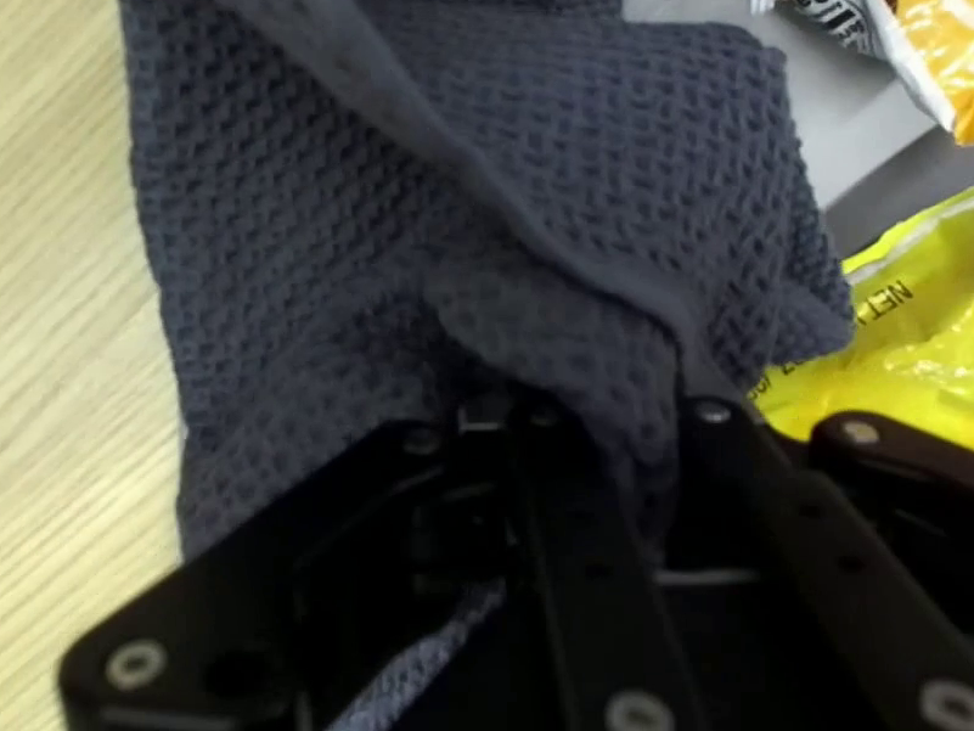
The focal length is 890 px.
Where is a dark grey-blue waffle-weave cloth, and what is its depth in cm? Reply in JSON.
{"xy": [472, 185], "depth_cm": 13.2}
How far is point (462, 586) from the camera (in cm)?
12.7
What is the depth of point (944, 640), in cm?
7.8
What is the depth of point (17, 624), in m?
0.236
